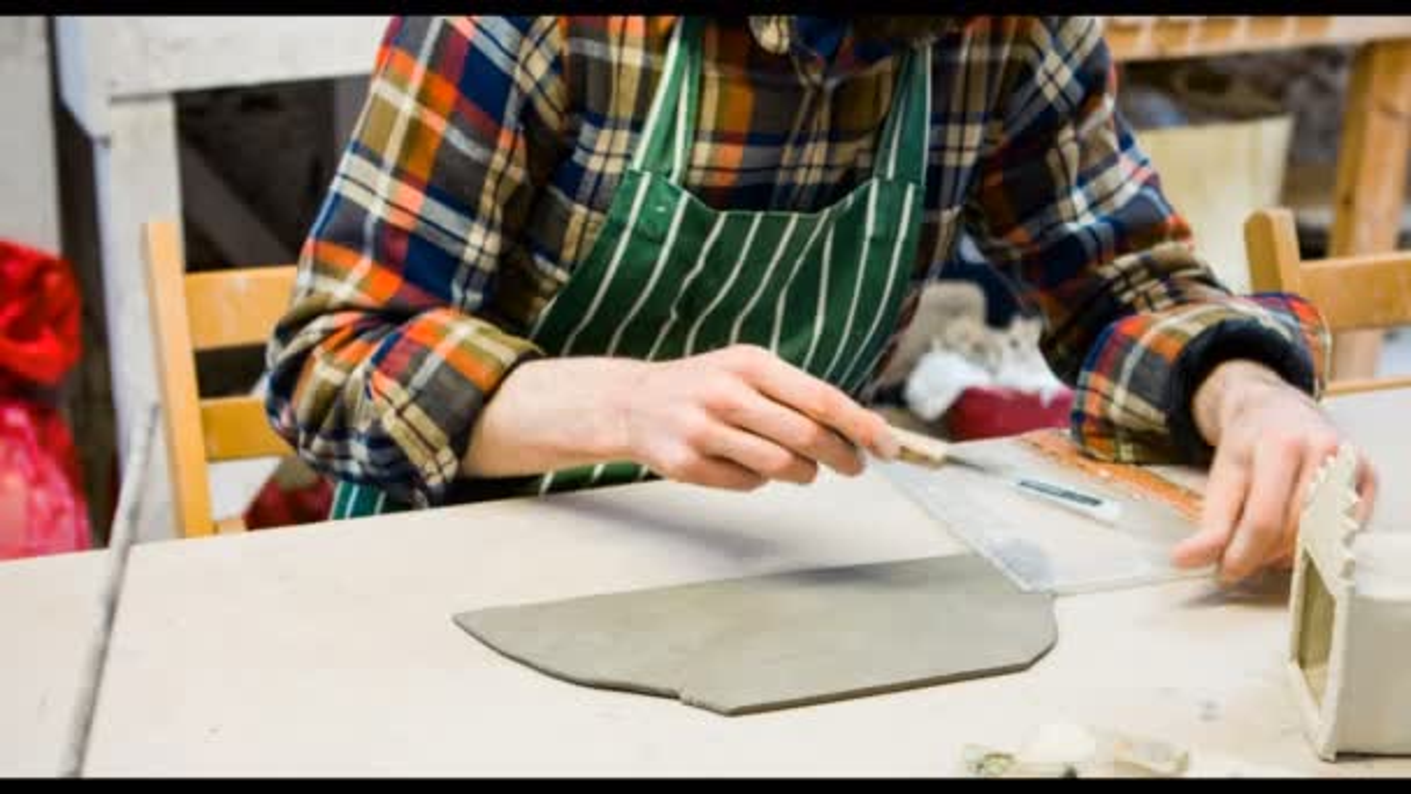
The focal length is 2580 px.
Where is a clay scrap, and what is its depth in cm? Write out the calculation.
Pixel: (785, 634)
Edge pixels: (465, 630), (1054, 625)
Size in the image = √((1054 - 465)² + (630 - 625)²) = 589 px
True size ≈ 29.0 cm
Distance = focal length · true size / size in the image = 2580 · 29.0 / 589 = 127.0 cm
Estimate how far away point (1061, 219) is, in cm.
161.2
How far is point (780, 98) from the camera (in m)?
1.484
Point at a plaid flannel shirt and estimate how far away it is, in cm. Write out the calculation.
Pixel: (769, 138)
Edge pixels: (314, 231), (1307, 305)
Size in the image = √((1307 - 314)² + (305 - 231)²) = 996 px
True size ≈ 57.3 cm
Distance = focal length · true size / size in the image = 2580 · 57.3 / 996 = 148.4 cm
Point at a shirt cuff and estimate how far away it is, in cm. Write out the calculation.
Pixel: (1177, 365)
Edge pixels: (1073, 423), (1317, 312)
Size in the image = √((1317 - 1073)² + (423 - 312)²) = 268 px
True size ≈ 15.7 cm
Distance = focal length · true size / size in the image = 2580 · 15.7 / 268 = 151.1 cm
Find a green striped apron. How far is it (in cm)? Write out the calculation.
Pixel: (732, 263)
Edge pixels: (337, 486), (927, 152)
Size in the image = √((927 - 337)² + (486 - 152)²) = 678 px
True size ≈ 40.2 cm
Distance = focal length · true size / size in the image = 2580 · 40.2 / 678 = 153.0 cm
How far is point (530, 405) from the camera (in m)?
1.395
